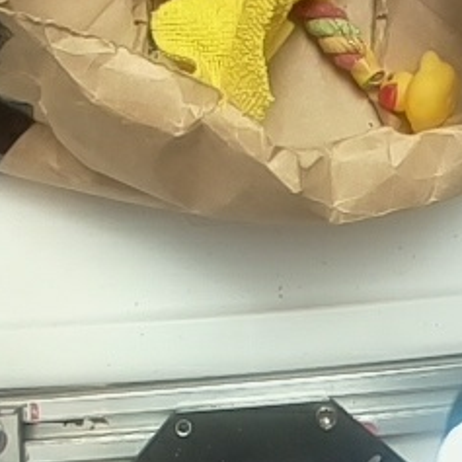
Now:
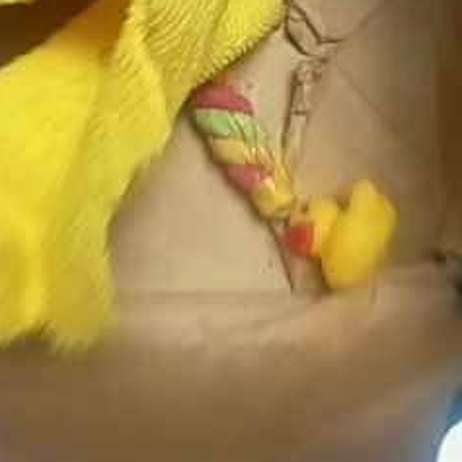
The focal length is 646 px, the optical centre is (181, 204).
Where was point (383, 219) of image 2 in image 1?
[445, 75]
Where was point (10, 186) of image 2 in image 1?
[201, 45]
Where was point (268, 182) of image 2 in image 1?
[362, 61]
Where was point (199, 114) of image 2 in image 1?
[311, 23]
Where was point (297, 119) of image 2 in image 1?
[380, 22]
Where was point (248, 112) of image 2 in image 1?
[344, 17]
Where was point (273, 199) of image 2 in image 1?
[367, 72]
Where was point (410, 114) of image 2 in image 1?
out of view
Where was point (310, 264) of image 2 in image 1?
[398, 118]
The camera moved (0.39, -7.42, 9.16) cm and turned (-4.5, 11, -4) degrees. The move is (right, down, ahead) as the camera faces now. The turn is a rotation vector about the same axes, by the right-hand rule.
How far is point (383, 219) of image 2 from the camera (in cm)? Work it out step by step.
Same point in image 1: (445, 75)
Lens distortion: small
With the camera's turn undone = (445, 75) rotated by (4.5, -11, 4) degrees = (322, 44)
Shift in y = 44 − 219 = -175 px
Pixels from centre = 44 − 204 = -160 px
Depth = (focal length × move down − pixels from centre × move ahead) ÷ shift = (646 × (-7.42) − (-160) × 9.16) ÷ (-175) = (-4793.32 − (-1465.6)) ÷ (-175) = -3327.72 ÷ (-175) = 19.0 cm
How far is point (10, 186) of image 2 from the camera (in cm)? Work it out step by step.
Same point in image 1: (201, 45)
Lens distortion: small
With the camera's turn undone = (201, 45) rotated by (4.5, -11, 4) degrees = (88, -15)
Shift in y = -15 − 186 = -201 px
Pixels from centre = -15 − 204 = -219 px
Depth = (focal length × move down − pixels from centre × move ahead) ÷ shift = (646 × (-7.42) − (-219) × 9.16) ÷ (-201) = (-4793.32 − (-2006.04)) ÷ (-201) = -2787.28 ÷ (-201) = 13.9 cm
